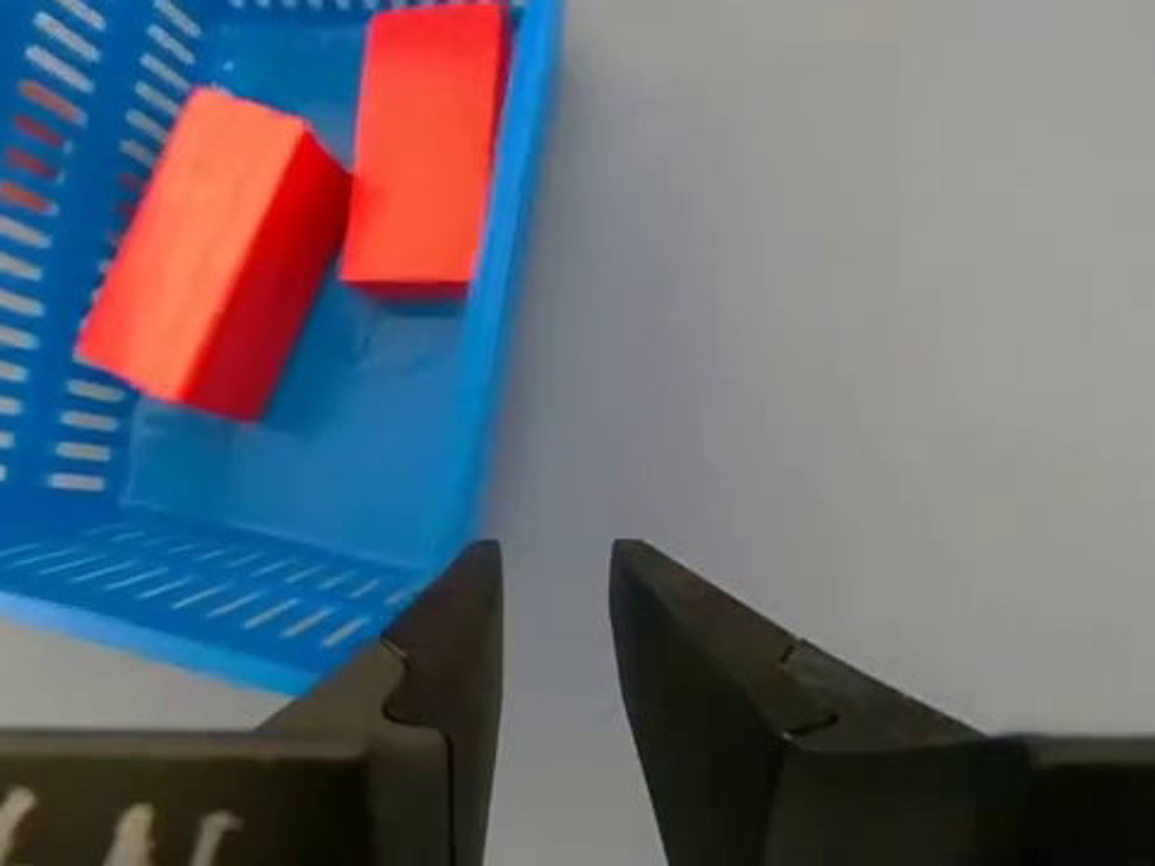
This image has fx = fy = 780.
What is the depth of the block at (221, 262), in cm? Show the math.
Physical size: about 6.1 cm
Edges: (161, 397), (287, 116)
Size in pixels = sqrt((287 - 161)^2 + (397 - 116)^2) = 308 px
Depth = focal length * physical size / size in pixels = 780 * 6.1 / 308 = 15.4 cm
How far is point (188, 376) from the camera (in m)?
0.153
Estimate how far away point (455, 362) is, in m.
0.171
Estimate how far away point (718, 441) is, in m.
0.162
